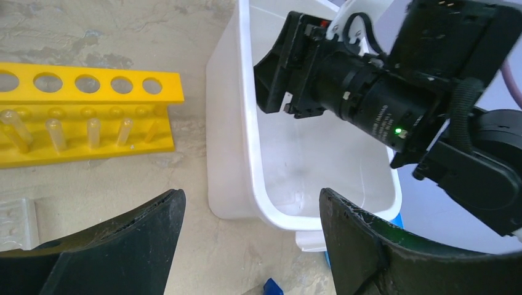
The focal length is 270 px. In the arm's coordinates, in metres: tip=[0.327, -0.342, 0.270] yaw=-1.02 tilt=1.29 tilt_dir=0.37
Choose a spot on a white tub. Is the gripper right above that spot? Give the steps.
White tub: at (279, 157)
Where the gripper would land: (157, 232)
Offset right in the image ≈ 0.191 m
Offset up in the image ≈ 0.143 m
Image right, in the arm's axes = (cos(yaw), sin(yaw)) = (cos(-1.02), sin(-1.02)) = (0.523, -0.852)
Image up, in the arm's axes = (-sin(yaw), cos(yaw)) = (0.852, 0.523)
Move = offset right × image right + offset up × image up = 0.191 × (0.523, -0.852) + 0.143 × (0.852, 0.523) = (0.222, -0.088) m
Goal = tip + move = (0.327, -0.342) + (0.222, -0.088) = (0.549, -0.430) m
Distance to move = √(0.222² + (-0.088)²) = 0.239 m
Lined up (within 0.02 m)? 0.239 ≥ 0.02, so no
